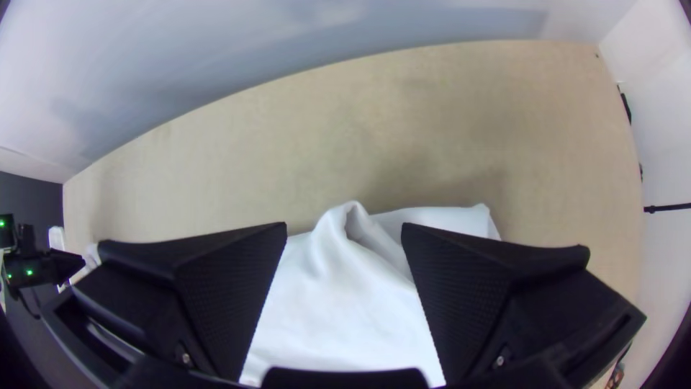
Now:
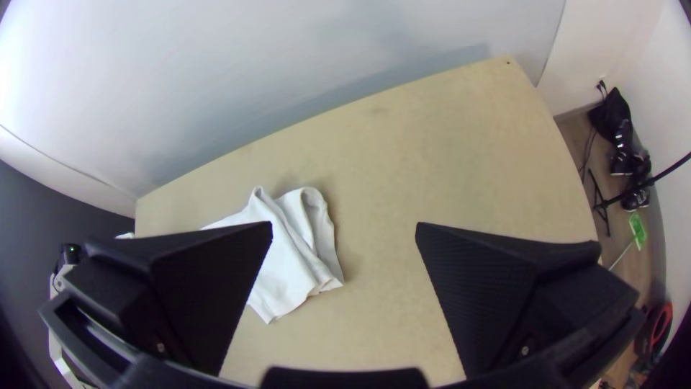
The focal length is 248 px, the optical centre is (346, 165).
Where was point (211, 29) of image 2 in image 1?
out of view
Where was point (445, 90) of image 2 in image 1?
[530, 72]
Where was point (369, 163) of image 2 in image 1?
[394, 197]
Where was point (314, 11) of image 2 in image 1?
out of view
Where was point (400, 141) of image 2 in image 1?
[459, 158]
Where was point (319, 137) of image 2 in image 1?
[286, 124]
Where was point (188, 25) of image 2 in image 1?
out of view
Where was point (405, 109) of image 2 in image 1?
[468, 90]
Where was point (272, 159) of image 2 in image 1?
[199, 157]
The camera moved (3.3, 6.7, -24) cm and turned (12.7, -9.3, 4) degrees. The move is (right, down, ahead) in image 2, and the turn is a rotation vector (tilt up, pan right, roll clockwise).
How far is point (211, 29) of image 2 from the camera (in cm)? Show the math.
Match in image 1: out of view, so can't triangulate
Depth ≈ 36.4 cm
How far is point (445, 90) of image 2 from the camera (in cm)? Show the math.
Match in image 1: (530, 72)
Lens distortion: too large to triangulate
Depth ≈ 41.6 cm
